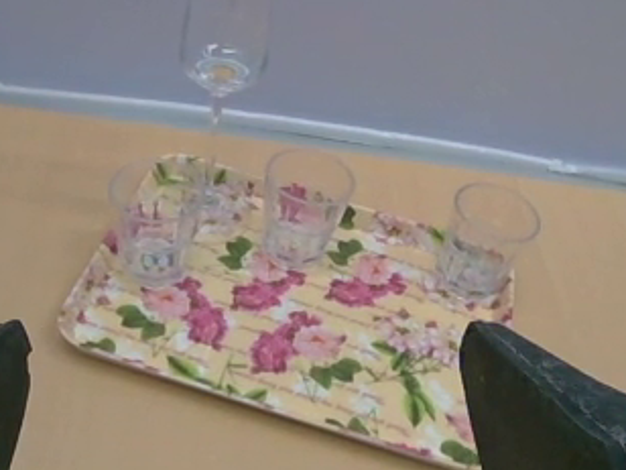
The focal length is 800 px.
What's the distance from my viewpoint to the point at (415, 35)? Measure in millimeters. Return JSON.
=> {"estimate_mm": 693}
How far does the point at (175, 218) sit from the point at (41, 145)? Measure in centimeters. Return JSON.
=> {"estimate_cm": 15.6}
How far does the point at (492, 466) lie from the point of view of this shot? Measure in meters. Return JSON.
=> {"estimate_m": 0.135}
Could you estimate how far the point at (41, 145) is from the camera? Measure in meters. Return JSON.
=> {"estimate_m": 0.645}
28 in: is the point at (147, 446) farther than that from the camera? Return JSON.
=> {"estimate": false}
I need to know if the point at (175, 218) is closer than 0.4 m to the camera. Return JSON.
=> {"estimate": false}
